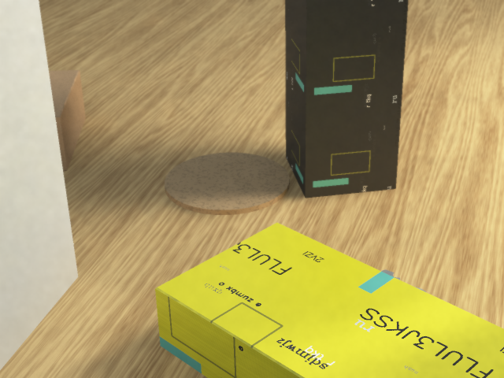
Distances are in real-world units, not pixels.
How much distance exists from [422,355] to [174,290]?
0.13m

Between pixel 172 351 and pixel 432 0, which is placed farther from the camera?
pixel 432 0

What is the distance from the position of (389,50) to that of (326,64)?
0.04 m

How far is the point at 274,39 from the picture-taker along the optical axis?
36.05 inches

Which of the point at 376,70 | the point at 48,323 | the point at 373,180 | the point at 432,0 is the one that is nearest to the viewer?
the point at 48,323

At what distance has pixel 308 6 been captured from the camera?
1.736ft

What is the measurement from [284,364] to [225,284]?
70mm

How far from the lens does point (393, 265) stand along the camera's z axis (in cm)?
51.5

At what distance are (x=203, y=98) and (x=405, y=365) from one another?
1.449ft

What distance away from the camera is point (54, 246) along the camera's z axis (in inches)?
18.85

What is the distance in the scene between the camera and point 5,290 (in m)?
0.43

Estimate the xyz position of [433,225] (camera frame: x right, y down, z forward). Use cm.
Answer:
(12.1, 2.4, 55.7)

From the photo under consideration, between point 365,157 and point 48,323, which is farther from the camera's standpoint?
point 365,157

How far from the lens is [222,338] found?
40.3 cm

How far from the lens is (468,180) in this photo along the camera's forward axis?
0.61m

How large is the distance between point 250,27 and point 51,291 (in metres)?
0.55

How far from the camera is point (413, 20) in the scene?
0.97m

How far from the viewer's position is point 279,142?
678 mm

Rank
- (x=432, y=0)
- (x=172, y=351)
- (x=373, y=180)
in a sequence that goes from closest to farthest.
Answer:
1. (x=172, y=351)
2. (x=373, y=180)
3. (x=432, y=0)

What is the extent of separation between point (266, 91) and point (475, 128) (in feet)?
0.64

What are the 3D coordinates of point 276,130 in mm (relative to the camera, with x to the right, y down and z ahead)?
(20, -49, 700)

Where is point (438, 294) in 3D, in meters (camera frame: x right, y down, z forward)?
(0.109, 0.061, 0.488)
